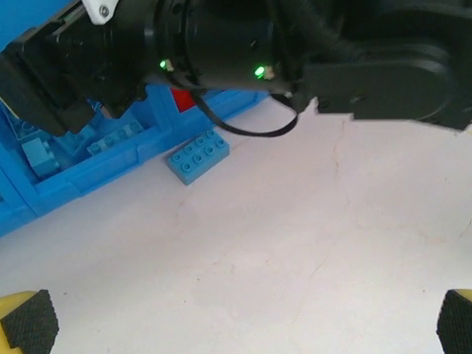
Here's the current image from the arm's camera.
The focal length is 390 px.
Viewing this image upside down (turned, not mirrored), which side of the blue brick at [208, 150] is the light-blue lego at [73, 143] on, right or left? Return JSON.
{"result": "right"}
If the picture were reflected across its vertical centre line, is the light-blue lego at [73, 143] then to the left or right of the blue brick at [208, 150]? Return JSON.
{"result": "right"}
